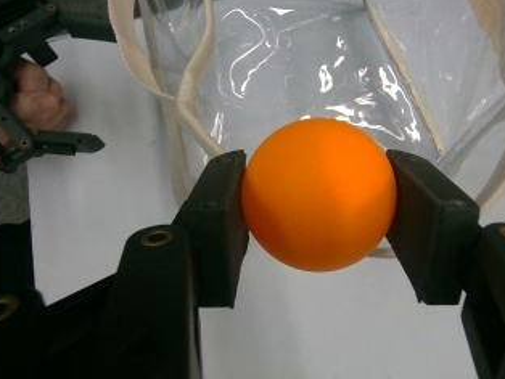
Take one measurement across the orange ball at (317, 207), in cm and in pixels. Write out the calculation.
Real size ≈ 4.3 cm
Edges: (310, 271), (327, 119)
Apparent size = √((327 - 310)² + (271 - 119)²) = 153 px
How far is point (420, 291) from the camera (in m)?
0.084
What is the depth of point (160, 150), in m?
0.350
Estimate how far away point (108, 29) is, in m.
0.280
